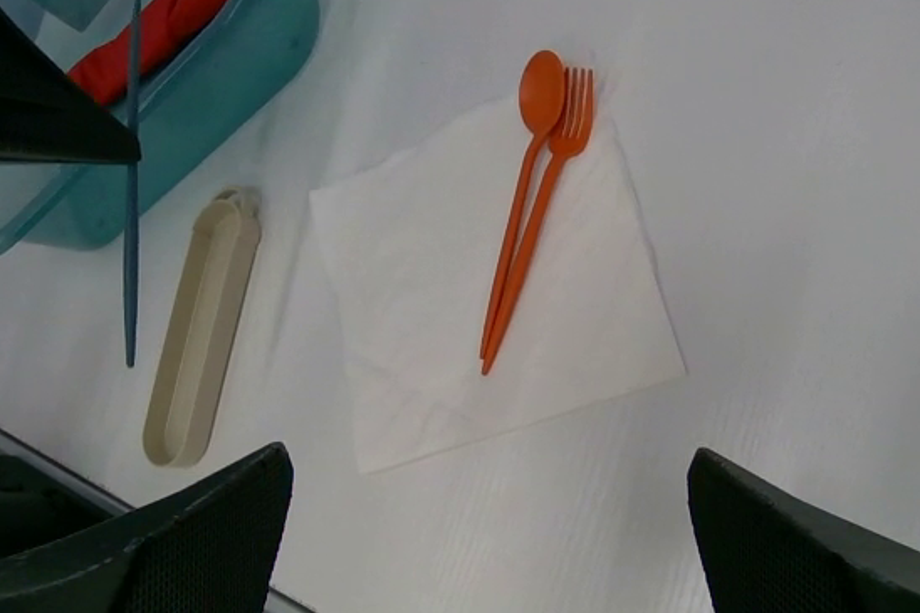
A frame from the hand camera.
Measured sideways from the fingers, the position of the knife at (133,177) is 9 inches to the left.
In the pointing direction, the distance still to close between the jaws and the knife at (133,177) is 11 inches.
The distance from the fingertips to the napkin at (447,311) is 10 inches.
